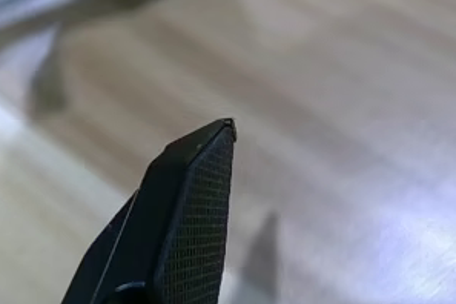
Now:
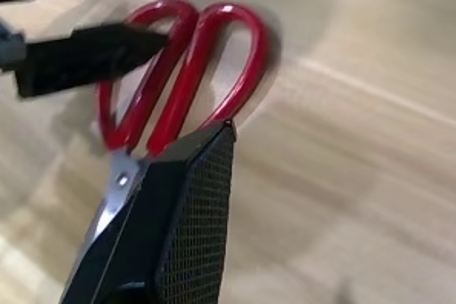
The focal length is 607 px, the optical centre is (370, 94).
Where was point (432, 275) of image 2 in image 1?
[257, 2]
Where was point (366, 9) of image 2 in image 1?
out of view
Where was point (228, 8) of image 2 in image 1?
out of view
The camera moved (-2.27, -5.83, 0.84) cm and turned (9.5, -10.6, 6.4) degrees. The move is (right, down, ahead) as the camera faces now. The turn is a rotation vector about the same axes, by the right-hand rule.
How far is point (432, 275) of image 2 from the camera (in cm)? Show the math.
Same point in image 1: (257, 2)
Lens distortion: small
With the camera's turn undone = (257, 2) rotated by (-9.5, 10.6, -6.4) degrees = (367, 111)
Shift in y = 111 - 275 = -164 px
Pixels from centre = 111 - 94 = 17 px
Depth = (focal length * move down - pixels from centre * move ahead) / shift = (607 * (-5.83) - 17 * 0.84) / (-164) = (-3538.81 - 14.28) / (-164) = -3553.09 / (-164) = 21.7 cm
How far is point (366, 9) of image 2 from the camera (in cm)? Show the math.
Same point in image 1: out of view, so can't triangulate
Depth by eye: about 29.2 cm
